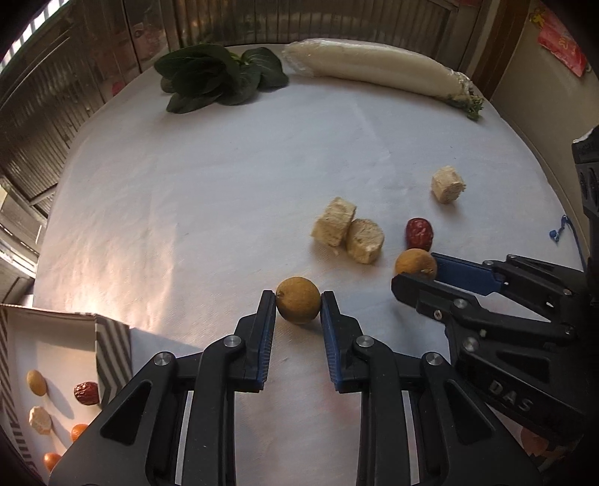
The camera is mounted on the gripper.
(1) How far does the surface at [325, 361] sit from the surface at [299, 319]? Reply in plain English.
Solution: From the surface at [299, 319] to the surface at [325, 361] it is 3.4 centimetres.
(2) How far back from the lens is the surface at [328, 168]? Reply in plain English.
Solution: In this image, the depth of the surface at [328, 168] is roughly 18.3 centimetres.
(3) What's the depth to the surface at [158, 122]? Reply in plain English.
Solution: The scene depth at the surface at [158, 122] is 21.6 centimetres.
(4) How far apart are the surface at [328, 168] and the surface at [332, 125] in real space, point to point? Reply in plain English.
Solution: Between the surface at [328, 168] and the surface at [332, 125], the distance is 6.5 centimetres.
(5) Estimate the camera's range to the surface at [325, 361]. Reply in plain English.
Solution: Along the camera's viewing axis, the surface at [325, 361] is 12.1 centimetres out.
(6) how far away is the surface at [358, 244] from the camera in this shot
Reply in plain English.
Solution: From the lens, the surface at [358, 244] is about 13.8 centimetres away.
(7) Is it more than 10 centimetres from the camera to the surface at [199, 87]?
Solution: yes
